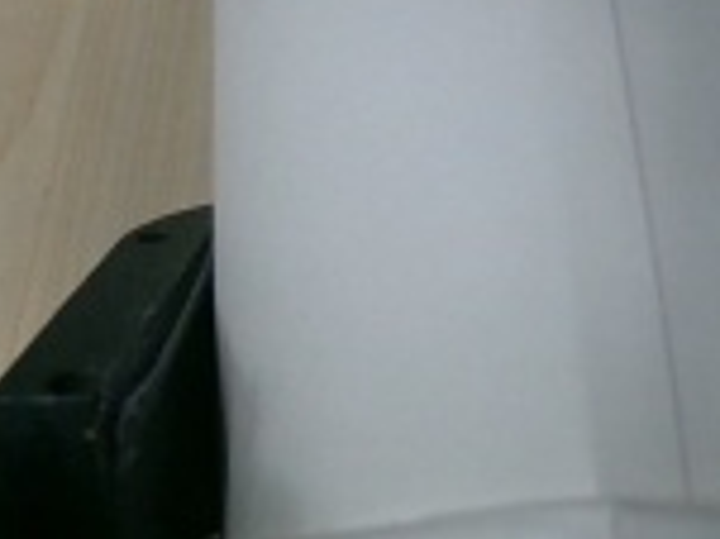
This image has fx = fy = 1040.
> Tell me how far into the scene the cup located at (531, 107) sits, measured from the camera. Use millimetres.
66
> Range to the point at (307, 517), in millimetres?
67
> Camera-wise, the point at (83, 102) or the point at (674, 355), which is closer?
point at (674, 355)
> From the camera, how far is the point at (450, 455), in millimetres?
62
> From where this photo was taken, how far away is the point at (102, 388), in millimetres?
69
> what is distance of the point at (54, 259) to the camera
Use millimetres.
208
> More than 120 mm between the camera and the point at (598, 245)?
No
